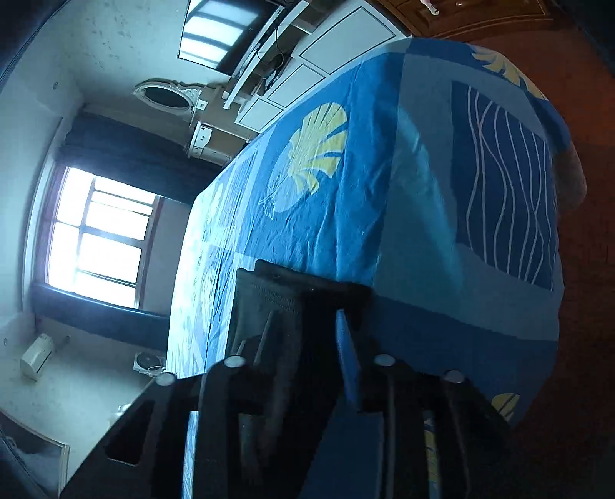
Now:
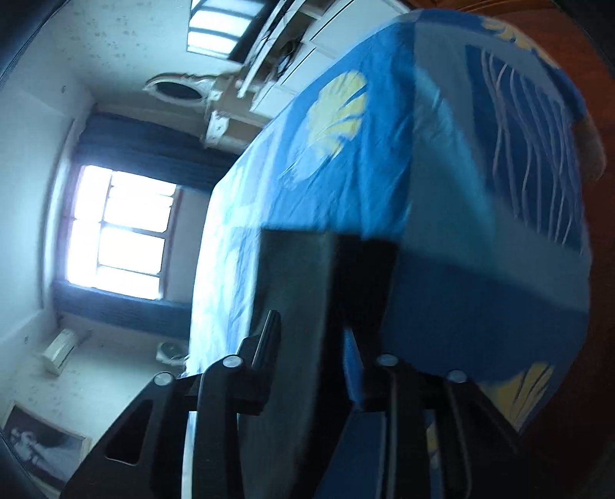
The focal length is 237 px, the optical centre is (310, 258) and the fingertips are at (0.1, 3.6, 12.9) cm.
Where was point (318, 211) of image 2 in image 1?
[294, 247]
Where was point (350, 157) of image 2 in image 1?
[328, 195]
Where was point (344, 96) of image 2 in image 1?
[326, 129]
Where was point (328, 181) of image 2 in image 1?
[306, 218]
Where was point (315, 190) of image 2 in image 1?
[293, 225]
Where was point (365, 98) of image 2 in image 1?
[346, 135]
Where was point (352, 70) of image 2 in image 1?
[336, 102]
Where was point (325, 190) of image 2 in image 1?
[302, 227]
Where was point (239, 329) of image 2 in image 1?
[218, 348]
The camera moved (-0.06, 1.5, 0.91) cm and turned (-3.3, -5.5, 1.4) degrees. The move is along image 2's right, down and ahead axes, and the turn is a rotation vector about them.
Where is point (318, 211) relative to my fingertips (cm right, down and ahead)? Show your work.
In image 1: (294, 247)
Lens distortion: small
Without the rotation = (294, 247) rotated by (3.3, 5.5, -1.4) degrees = (316, 233)
Disparity in y = 233 - 211 = 22 px
Pixels from centre = 233 - 258 = -25 px
Depth = (focal length * move down - pixels from centre * move ahead) / disparity = (237 * 1.5 - (-25) * 0.91) / 22 = (355.5 - (-22.75)) / 22 = 378.25 / 22 = 17.2 cm
Right of the camera = (x - centre x) * depth / focal length = (318 - 310) * 17.2 / 237 = 0.6 cm
Down from the camera = (y - centre y) * depth / focal length = (211 - 258) * 17.2 / 237 = -3.4 cm
Offset = (right, down, depth) - fingertips = (0.6, -3.4, 17.2) - (0.1, 3.6, 12.9) = (0.5, -7.0, 4.3) cm
If I closed now, would that point be between the fingertips? no
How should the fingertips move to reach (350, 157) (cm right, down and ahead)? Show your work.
In image 1: (328, 195)
Lens distortion: too large to triangulate
Depth ≈ 14.9 cm
Right of the camera ≈ 2.7 cm
Down from the camera ≈ -6.9 cm
Offset = (right, down, depth) - fingertips = (2.7, -6.9, 14.9) - (0.1, 3.6, 12.9) = (2.6, -10.5, 2.0) cm
If I closed now, would that point be between the fingertips? no
